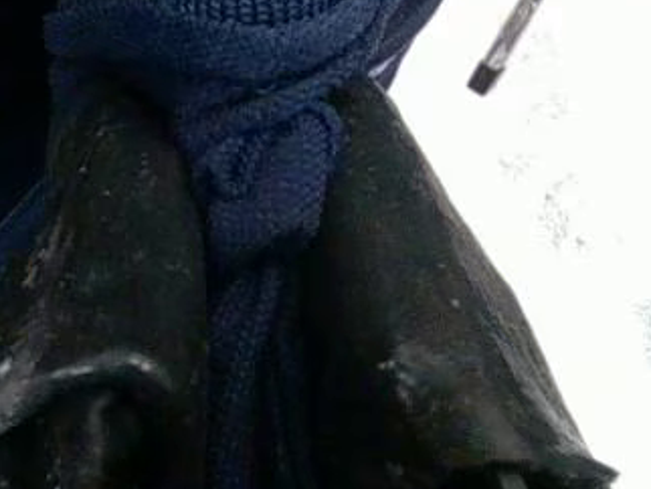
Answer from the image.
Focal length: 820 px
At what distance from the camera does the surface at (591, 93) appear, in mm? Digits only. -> 876
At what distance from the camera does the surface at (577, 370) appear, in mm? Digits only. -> 771
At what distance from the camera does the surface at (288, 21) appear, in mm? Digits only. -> 65
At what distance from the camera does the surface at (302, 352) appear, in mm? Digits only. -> 65
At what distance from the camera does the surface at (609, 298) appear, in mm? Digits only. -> 797
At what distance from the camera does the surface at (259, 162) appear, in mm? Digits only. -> 64
